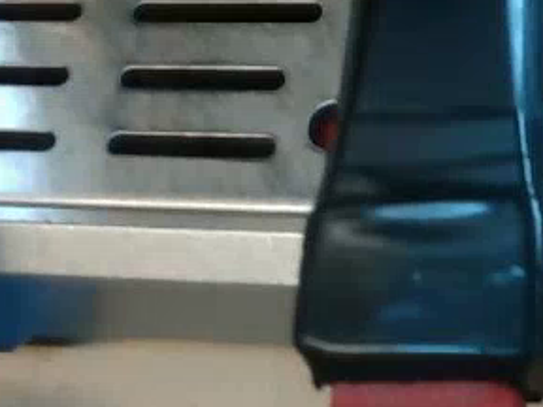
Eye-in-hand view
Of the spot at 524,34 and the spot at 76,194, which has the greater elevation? the spot at 524,34
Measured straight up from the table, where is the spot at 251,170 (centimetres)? around 5.6 cm
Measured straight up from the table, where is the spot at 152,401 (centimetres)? around 0.0 cm
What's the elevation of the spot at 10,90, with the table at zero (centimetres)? around 5.7 cm
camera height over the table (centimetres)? around 26.4 cm
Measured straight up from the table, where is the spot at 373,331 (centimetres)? around 16.0 cm
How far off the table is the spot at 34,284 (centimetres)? around 4.9 cm
